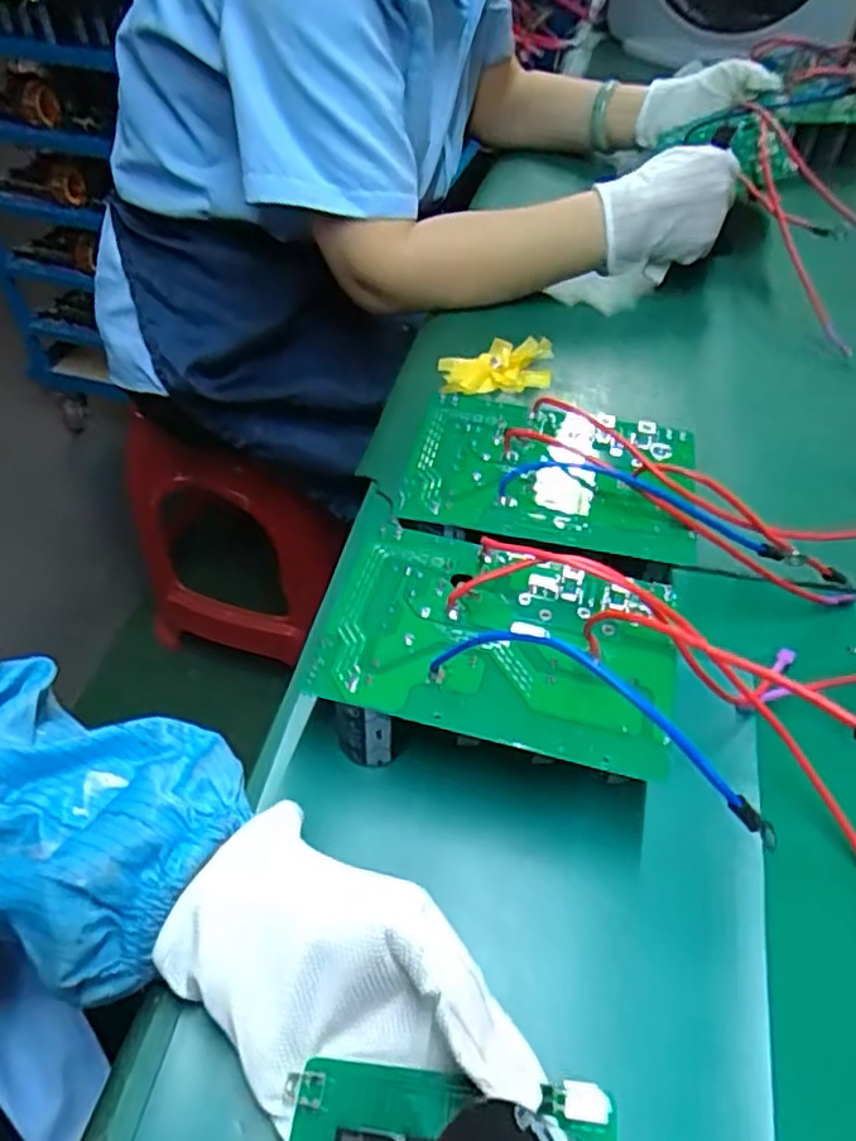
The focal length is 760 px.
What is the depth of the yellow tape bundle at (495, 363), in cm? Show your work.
Edge pixels: (437, 365), (551, 358)
True span ≈ 8.7 cm
Span in the image = √((551 − 437)² + (365 − 358)²) = 114 px
Depth = focal length × true span / span in the image = 760 × 8.7 / 114 = 58.0 cm
